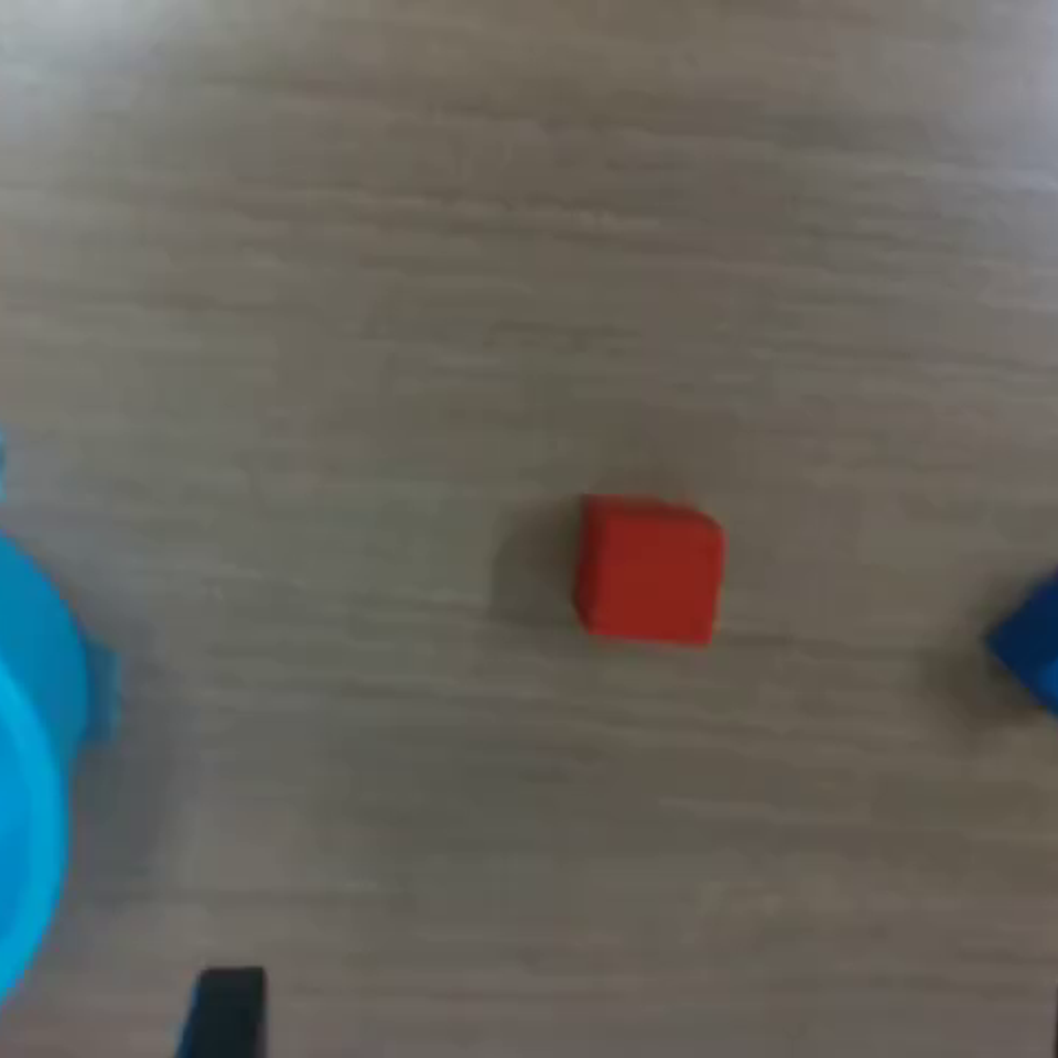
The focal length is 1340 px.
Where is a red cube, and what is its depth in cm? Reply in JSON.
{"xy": [653, 556], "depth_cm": 27.5}
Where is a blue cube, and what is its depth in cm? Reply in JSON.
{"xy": [1034, 640], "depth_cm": 29.5}
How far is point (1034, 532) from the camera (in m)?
0.305
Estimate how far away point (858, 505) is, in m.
0.302
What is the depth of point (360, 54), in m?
0.277
